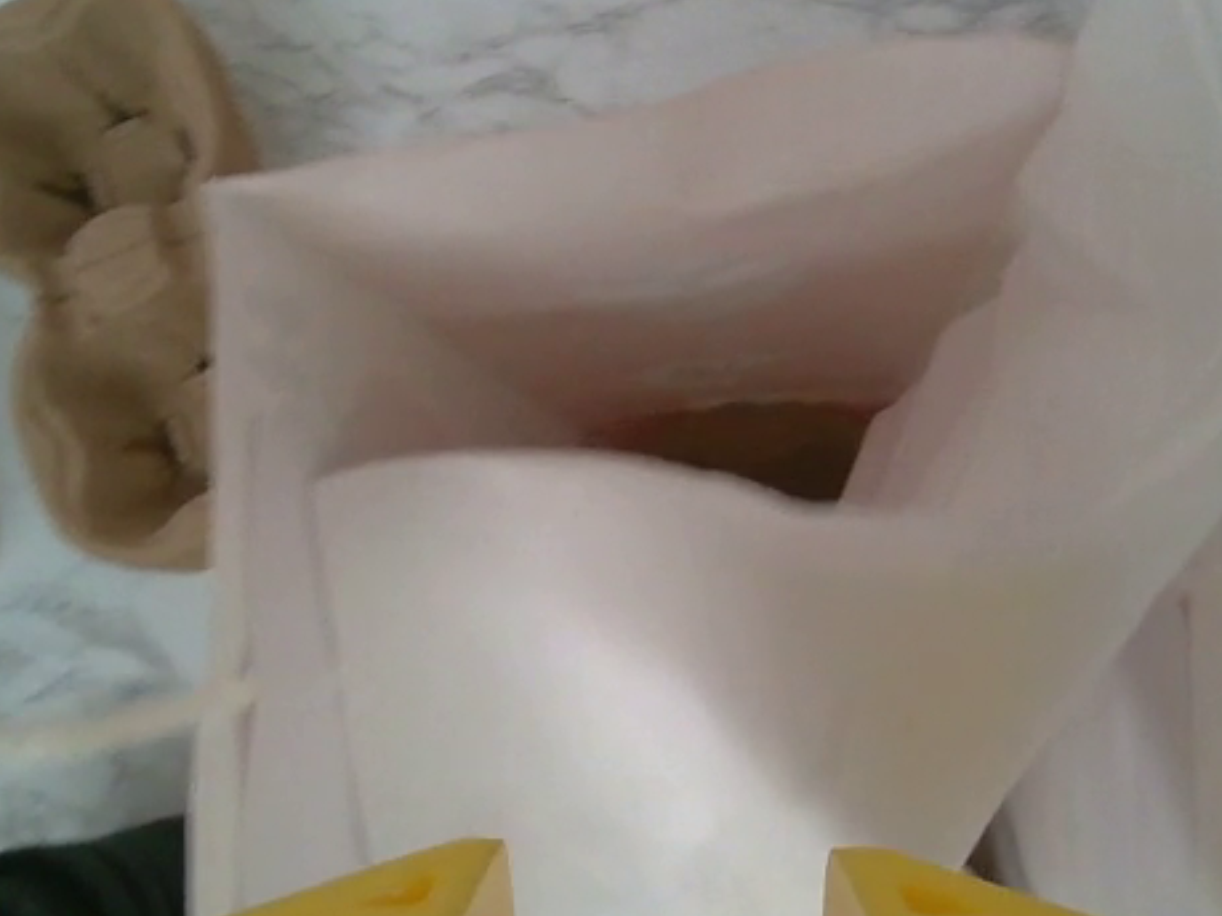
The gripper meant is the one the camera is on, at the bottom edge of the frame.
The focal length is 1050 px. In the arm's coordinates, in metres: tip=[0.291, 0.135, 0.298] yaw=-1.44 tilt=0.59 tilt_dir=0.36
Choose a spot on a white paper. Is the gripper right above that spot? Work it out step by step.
White paper: at (690, 643)
Spot straight below the gripper: (728, 806)
Error right in the picture ≈ -0.004 m
Error up in the picture ≈ 0.022 m
Picture right, in the arm's axes = (cos(yaw), sin(yaw)) = (cos(-1.44), sin(-1.44)) = (0.130, -0.991)
Picture up, in the arm's axes = (-sin(yaw), cos(yaw)) = (0.991, 0.130)
Move = error right · picture right + error up · picture up = -0.004 · (0.130, -0.991) + 0.022 · (0.991, 0.130) = (0.021, 0.007) m
Goal = tip + move = (0.291, 0.135) + (0.021, 0.007) = (0.312, 0.142) m
Distance to move = √(0.021² + 0.007²) = 0.022 m
Lined up (within 0.02 m)? 0.022 ≥ 0.02, so no
